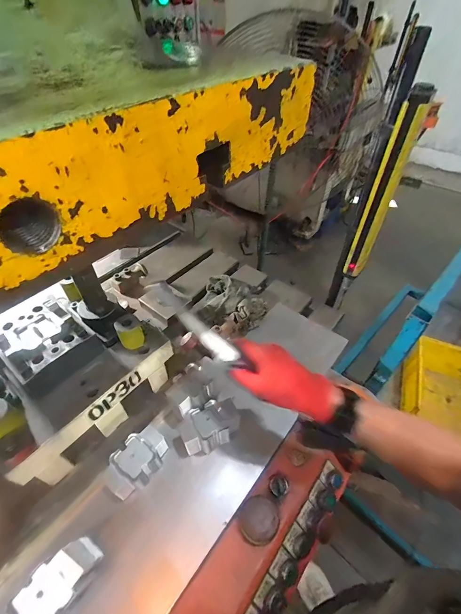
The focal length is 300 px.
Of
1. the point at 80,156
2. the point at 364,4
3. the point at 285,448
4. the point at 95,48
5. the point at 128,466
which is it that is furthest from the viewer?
the point at 364,4

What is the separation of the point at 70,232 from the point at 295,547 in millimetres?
552

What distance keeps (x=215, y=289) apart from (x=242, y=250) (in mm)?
1813

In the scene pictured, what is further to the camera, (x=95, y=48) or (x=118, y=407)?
(x=118, y=407)

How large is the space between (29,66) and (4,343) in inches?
16.32

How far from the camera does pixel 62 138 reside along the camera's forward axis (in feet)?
0.501

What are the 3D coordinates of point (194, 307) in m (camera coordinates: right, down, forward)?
(-0.093, 0.001, 0.777)

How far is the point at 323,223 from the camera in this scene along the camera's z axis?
2423 millimetres

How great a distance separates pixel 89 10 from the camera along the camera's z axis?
0.685ft

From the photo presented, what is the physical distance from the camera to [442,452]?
34.9cm

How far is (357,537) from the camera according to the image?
1.060 metres

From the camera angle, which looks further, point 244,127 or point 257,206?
point 257,206

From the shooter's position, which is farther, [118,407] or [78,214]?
[118,407]

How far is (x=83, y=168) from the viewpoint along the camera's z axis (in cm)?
16.8

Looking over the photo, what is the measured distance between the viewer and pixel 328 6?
1.510 metres

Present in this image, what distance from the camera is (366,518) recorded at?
1.130 metres

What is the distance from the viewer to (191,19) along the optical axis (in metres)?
0.744

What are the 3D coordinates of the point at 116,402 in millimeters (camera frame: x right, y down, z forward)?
(-189, 160, 495)

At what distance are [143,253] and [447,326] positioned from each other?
3.427 ft

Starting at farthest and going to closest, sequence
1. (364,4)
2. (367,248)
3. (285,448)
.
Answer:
(364,4) > (367,248) > (285,448)

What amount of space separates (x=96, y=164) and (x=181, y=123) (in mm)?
70

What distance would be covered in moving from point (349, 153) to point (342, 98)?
0.416 meters

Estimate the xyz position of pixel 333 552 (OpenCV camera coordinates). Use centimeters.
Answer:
(36.9, 88.2, 106.7)
